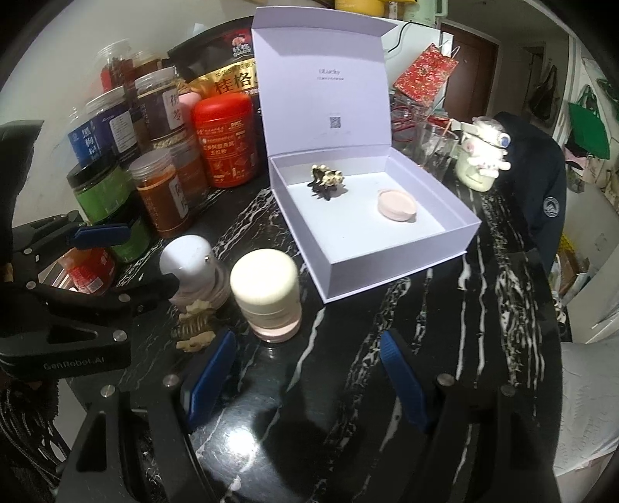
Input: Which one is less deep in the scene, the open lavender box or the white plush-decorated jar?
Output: open lavender box
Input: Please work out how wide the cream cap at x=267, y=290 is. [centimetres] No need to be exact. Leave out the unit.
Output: 5
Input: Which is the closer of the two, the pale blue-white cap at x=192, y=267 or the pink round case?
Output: pale blue-white cap
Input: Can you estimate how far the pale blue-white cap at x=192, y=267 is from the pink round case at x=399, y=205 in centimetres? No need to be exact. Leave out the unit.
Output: 28
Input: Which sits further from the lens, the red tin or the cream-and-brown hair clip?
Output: red tin
